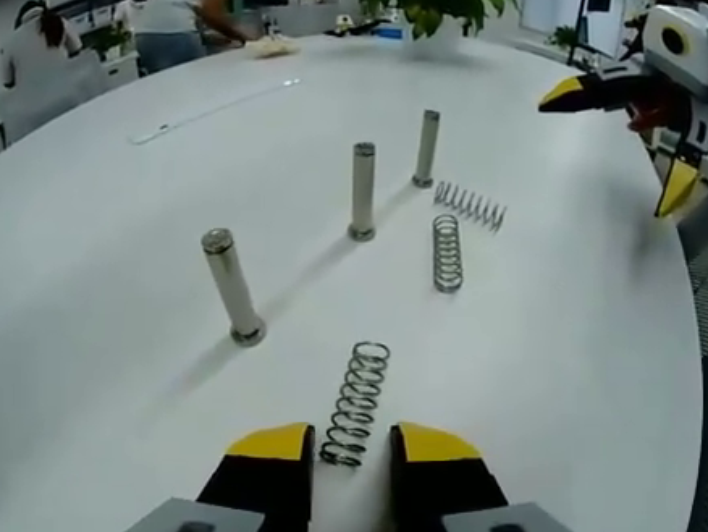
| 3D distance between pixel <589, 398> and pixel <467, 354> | 6.8 cm |
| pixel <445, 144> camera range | 31.8 cm |
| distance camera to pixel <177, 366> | 14.1 cm |
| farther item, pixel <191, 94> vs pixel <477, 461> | Pixel <191, 94> |
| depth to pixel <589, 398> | 12.7 cm |
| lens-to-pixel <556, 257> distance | 19.9 cm |
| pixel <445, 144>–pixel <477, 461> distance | 30.1 cm |
